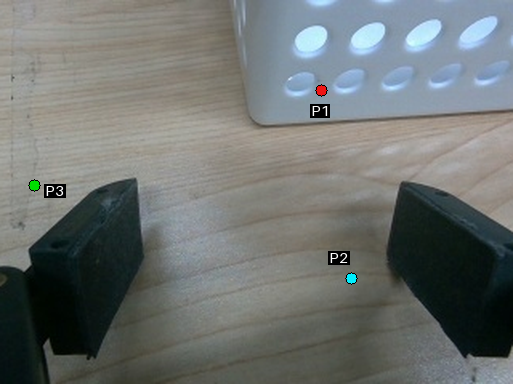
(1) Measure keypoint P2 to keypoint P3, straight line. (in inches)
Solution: 4.2
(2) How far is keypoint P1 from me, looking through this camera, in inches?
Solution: 4.6
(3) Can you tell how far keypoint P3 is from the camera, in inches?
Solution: 4.4
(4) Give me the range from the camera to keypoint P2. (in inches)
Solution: 4.3
